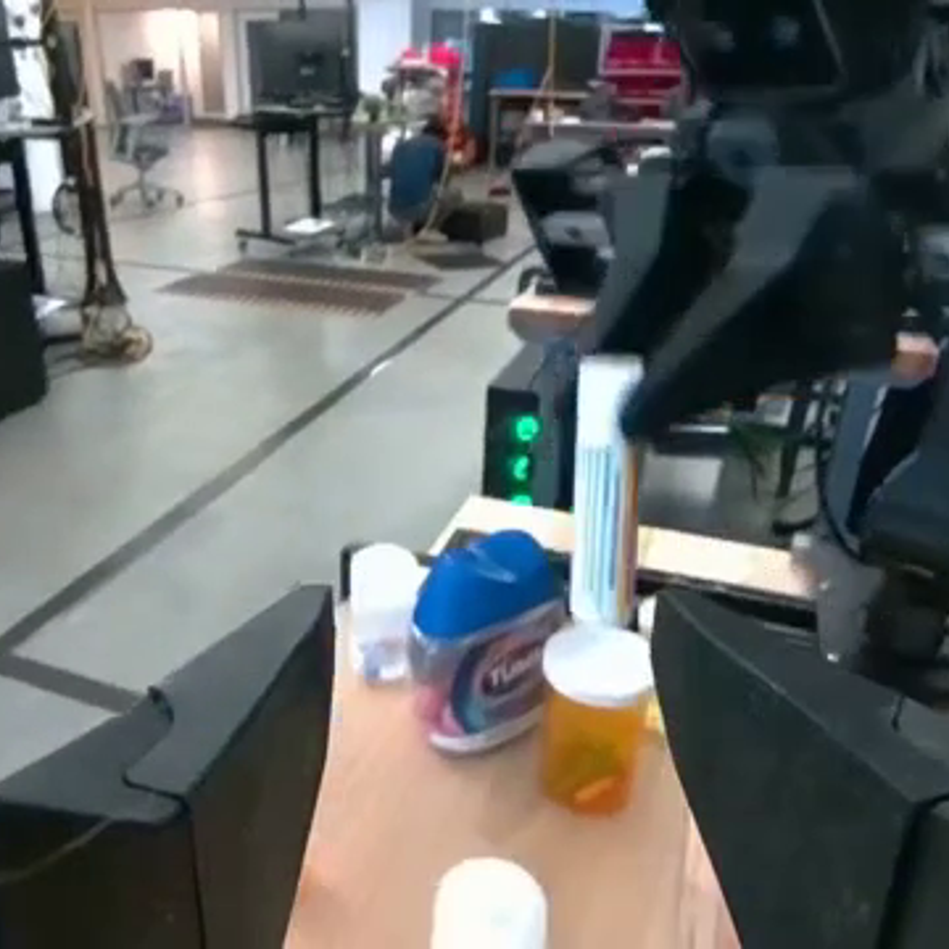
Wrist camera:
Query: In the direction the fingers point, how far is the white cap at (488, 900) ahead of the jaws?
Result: About 91 millimeters
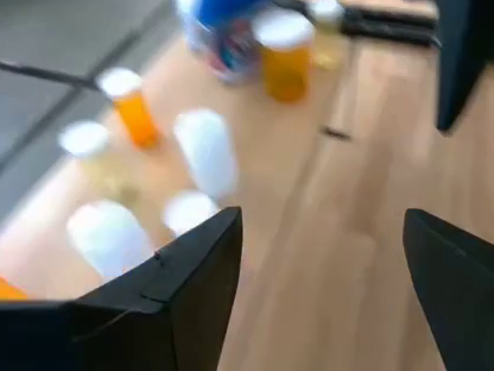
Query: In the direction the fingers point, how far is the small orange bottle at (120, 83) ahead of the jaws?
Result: About 192 millimeters
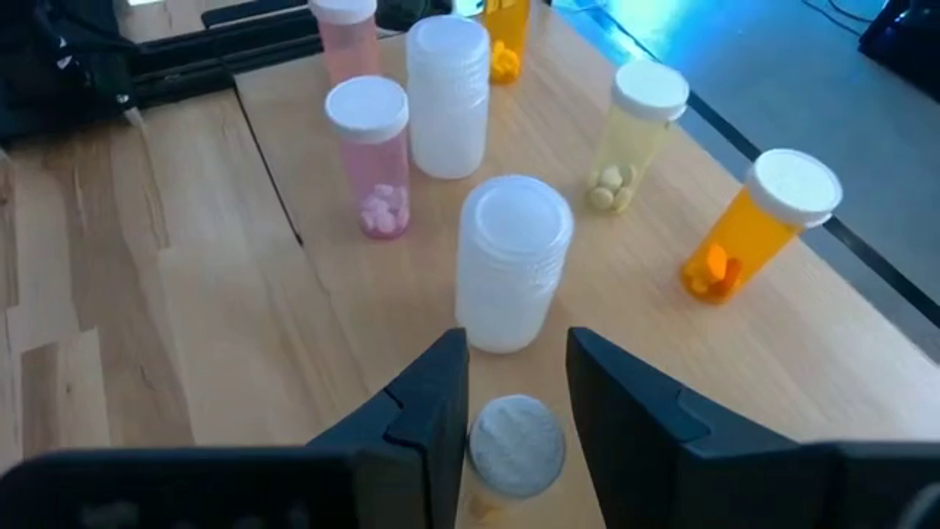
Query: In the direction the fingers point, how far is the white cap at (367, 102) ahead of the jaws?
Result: About 66 millimeters
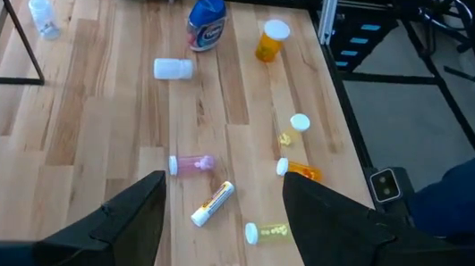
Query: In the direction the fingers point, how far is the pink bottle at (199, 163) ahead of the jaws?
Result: About 288 millimeters
